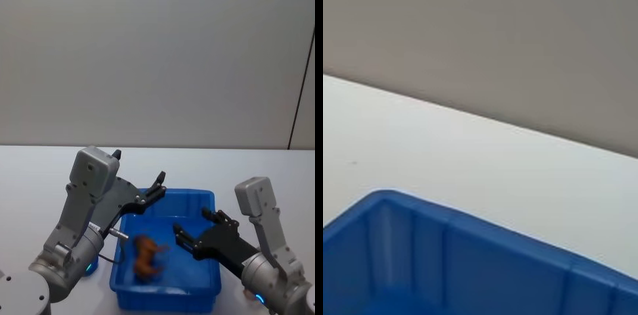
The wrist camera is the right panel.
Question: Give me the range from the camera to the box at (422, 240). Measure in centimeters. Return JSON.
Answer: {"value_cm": 33.8}

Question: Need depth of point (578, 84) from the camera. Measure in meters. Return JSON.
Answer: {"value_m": 0.537}

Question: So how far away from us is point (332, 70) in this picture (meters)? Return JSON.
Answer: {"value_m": 0.671}

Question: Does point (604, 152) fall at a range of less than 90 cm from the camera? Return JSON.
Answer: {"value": true}

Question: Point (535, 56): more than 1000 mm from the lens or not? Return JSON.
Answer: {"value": false}

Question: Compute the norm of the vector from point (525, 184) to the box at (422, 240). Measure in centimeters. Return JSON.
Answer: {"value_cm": 16.6}

